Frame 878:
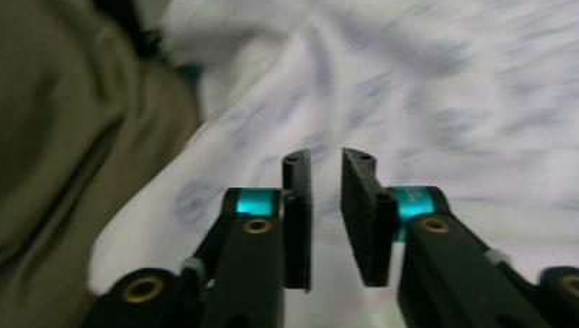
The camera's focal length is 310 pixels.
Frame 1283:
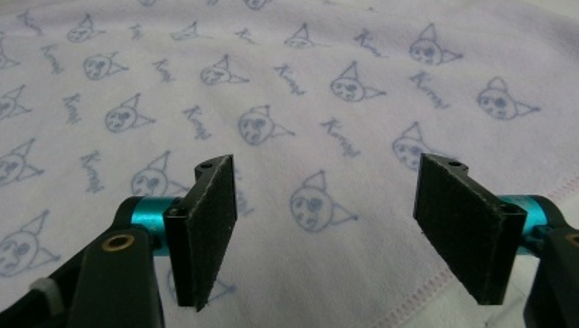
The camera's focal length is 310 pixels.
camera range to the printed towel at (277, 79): 18.8 centimeters
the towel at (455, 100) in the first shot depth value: 19.4 centimeters
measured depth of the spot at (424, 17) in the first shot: 24.9 centimeters
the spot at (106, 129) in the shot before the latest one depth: 23.7 centimeters
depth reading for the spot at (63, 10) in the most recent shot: 25.2 centimeters
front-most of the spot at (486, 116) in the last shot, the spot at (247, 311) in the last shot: the spot at (247, 311) in the last shot
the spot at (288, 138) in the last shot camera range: 16.3 centimeters
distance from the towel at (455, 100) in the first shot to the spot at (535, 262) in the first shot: 10.2 centimeters
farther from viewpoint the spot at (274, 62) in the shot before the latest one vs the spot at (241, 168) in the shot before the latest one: the spot at (274, 62) in the shot before the latest one
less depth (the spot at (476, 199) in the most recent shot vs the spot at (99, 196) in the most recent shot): the spot at (476, 199) in the most recent shot
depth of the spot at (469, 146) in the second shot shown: 15.4 centimeters
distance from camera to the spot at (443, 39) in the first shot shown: 23.0 centimeters
